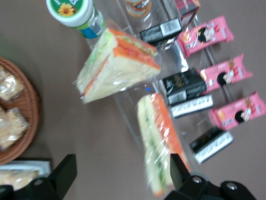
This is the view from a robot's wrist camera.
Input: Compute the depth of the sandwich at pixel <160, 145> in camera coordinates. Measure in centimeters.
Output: 21.4 cm from the camera.
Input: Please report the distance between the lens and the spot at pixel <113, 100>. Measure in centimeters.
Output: 44.0 cm or so.
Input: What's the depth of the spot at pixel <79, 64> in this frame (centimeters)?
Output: 43.8 cm, roughly.
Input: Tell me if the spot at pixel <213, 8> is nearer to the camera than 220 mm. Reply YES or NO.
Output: NO.
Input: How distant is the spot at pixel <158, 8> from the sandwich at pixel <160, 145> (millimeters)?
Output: That's roughly 327 mm.
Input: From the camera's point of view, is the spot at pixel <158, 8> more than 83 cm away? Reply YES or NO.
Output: NO.
